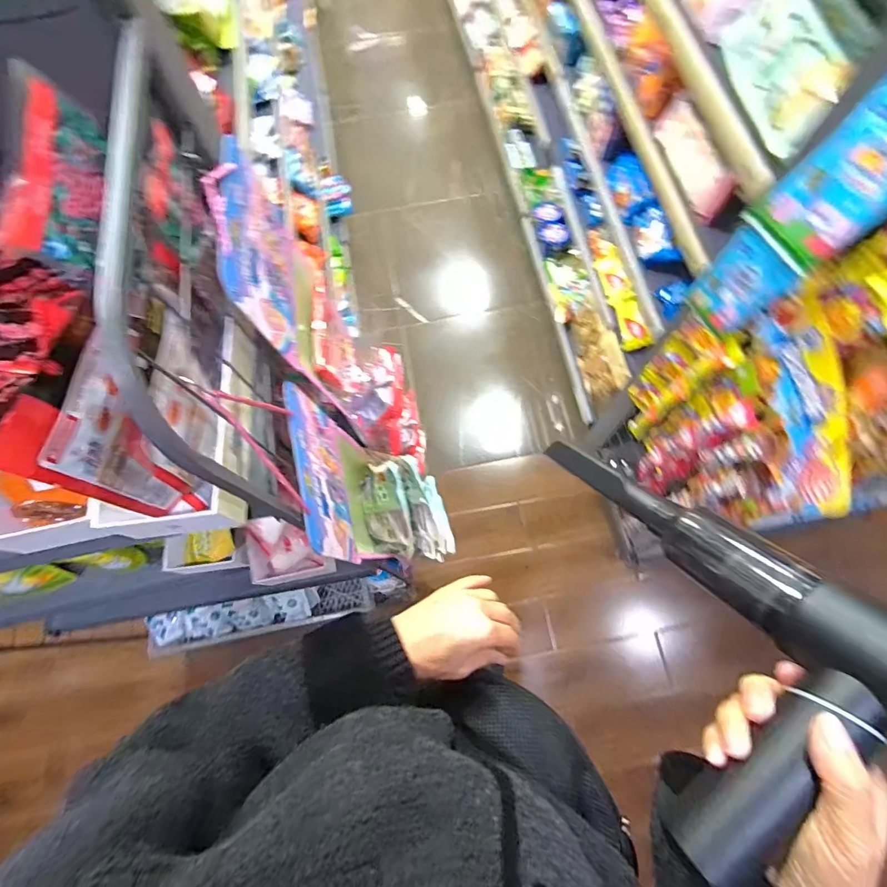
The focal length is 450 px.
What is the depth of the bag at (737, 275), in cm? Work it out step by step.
Edges: (703, 320), (779, 245)
Physical size ≈ 14.6 cm
Apparent size = √((779 - 703)² + (320 - 245)²) = 107 px
Depth = focal length × physical size / apparent size = 450 × 14.6 / 107 = 61.4 cm
